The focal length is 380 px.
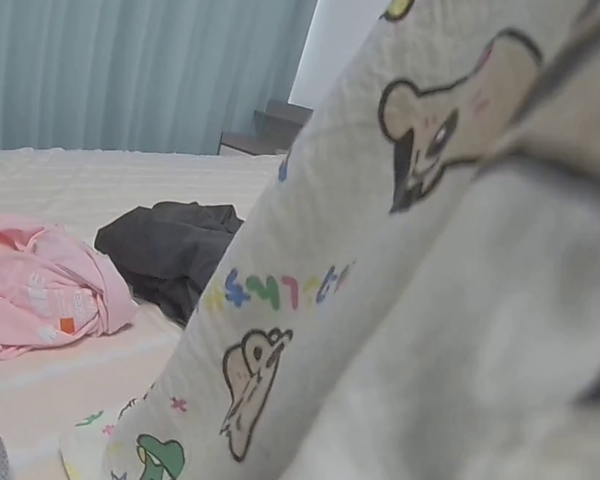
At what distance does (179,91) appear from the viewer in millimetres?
1580

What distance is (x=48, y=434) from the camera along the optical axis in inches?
8.36

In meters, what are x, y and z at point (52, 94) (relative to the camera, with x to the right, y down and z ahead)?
(-0.848, -0.527, 1.162)

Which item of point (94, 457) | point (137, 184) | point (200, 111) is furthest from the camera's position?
point (200, 111)

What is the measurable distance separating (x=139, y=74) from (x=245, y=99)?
2.074ft

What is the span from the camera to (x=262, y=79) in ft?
6.39

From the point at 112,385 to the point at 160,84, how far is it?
149.7 centimetres

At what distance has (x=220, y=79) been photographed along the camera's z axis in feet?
5.70

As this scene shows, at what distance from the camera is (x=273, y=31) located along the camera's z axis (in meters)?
1.84

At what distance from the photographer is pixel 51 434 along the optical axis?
0.702ft

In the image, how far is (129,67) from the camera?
1352 millimetres

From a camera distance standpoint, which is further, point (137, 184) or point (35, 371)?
point (137, 184)

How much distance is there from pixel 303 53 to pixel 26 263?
6.575 ft

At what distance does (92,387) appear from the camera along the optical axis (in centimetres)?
26.8

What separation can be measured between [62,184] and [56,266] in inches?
19.25

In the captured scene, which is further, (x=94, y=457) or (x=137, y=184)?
(x=137, y=184)

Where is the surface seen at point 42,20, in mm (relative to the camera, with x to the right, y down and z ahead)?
(-826, -742, 1026)

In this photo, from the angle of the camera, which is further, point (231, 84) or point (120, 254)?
point (231, 84)

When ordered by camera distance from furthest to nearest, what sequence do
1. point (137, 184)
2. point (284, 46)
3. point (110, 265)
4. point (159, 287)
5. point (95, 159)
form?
1. point (284, 46)
2. point (95, 159)
3. point (137, 184)
4. point (159, 287)
5. point (110, 265)

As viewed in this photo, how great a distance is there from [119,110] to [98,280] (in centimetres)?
130.9

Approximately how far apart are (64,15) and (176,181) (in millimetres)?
794

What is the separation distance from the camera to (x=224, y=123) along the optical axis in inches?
73.96

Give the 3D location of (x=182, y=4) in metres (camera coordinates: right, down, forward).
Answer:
(-0.467, -0.962, 1.405)
